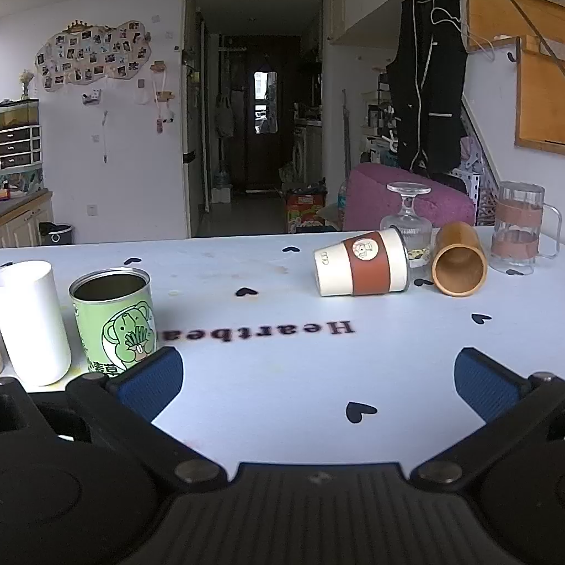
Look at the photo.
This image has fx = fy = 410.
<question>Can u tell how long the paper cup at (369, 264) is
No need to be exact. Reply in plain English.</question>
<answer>A ruler laid along the paper cup at (369, 264) would read about 10 centimeters.</answer>
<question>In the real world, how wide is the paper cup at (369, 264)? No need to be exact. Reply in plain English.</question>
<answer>The width of the paper cup at (369, 264) is 7 centimeters.</answer>
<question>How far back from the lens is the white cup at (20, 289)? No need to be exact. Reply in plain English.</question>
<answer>The camera is separated from the white cup at (20, 289) by 25 centimeters.</answer>
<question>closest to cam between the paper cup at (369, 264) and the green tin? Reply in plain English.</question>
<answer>Depth-wise, of the paper cup at (369, 264) and the green tin, the nearer is the green tin.</answer>
